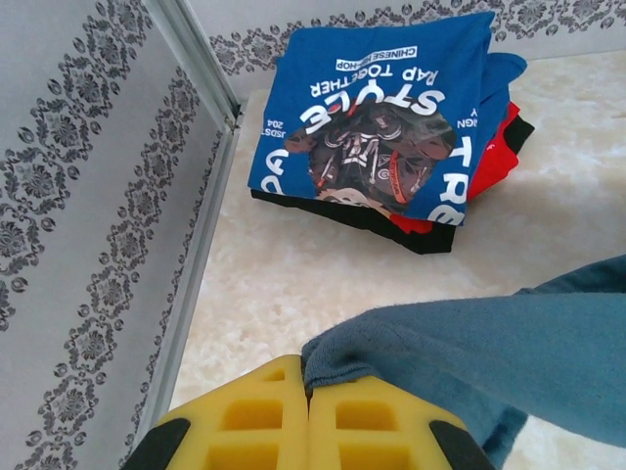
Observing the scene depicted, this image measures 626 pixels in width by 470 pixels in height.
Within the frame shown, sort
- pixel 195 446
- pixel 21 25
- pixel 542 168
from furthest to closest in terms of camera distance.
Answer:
pixel 542 168, pixel 21 25, pixel 195 446

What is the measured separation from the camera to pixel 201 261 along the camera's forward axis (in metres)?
0.532

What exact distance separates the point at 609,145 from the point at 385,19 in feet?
1.028

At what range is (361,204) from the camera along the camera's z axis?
395 millimetres

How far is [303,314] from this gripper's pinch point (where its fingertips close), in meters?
0.350

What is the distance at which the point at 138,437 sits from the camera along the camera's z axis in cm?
46.9

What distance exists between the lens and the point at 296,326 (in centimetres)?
43.6

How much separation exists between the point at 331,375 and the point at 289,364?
0.011 metres

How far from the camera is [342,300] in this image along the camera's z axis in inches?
17.18

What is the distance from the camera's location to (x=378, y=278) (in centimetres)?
43.8

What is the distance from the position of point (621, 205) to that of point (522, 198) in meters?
0.095

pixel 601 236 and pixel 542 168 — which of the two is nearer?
pixel 601 236

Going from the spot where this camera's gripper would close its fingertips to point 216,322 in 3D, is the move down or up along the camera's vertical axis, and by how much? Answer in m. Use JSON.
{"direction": "down", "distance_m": 0.067}

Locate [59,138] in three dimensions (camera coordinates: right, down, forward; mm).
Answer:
(-240, -97, 369)

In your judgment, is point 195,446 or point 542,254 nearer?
point 195,446

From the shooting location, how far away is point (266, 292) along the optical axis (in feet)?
1.526

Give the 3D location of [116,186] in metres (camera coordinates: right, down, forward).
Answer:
(-0.219, -0.060, 0.442)

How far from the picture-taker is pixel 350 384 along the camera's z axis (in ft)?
0.255

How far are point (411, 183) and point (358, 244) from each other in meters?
0.118

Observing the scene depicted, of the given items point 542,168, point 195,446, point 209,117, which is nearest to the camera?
point 195,446

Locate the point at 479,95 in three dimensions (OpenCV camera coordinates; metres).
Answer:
(0.161, -0.133, 0.355)

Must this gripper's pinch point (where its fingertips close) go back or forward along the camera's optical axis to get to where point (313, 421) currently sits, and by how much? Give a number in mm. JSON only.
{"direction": "back", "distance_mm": 30}

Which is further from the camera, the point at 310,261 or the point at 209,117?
the point at 209,117

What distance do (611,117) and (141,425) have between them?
0.687m

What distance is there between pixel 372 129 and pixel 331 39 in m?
0.131

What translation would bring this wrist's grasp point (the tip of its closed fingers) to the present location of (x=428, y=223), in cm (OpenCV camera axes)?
(13.1, -5.0, 32.1)

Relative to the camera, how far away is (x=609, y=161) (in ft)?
1.419
